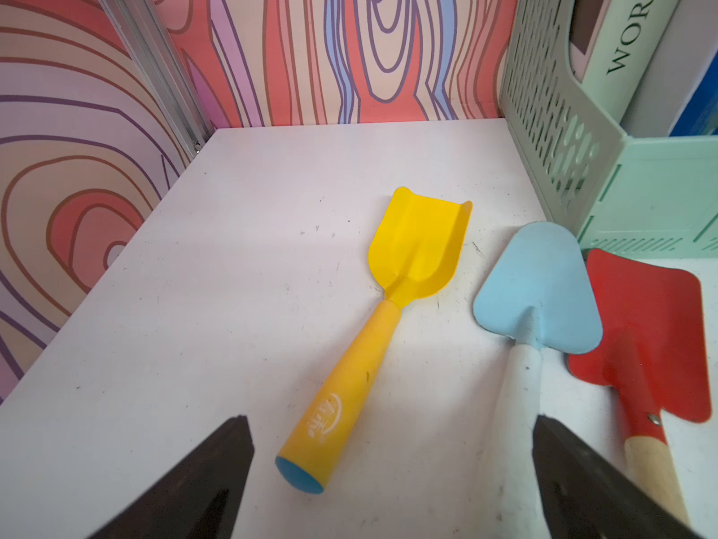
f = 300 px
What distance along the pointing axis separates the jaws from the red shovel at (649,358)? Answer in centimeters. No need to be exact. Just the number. 7
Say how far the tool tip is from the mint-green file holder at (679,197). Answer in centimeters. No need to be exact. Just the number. 22
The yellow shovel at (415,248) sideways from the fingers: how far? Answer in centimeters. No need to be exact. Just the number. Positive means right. +2
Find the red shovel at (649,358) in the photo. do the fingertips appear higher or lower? lower
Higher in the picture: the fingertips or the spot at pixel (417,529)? the fingertips
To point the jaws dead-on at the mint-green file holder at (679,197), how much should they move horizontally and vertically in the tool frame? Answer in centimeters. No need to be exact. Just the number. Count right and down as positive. (+18, -4)
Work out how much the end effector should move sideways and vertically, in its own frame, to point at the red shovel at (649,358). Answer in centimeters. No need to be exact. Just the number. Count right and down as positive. (+15, +4)
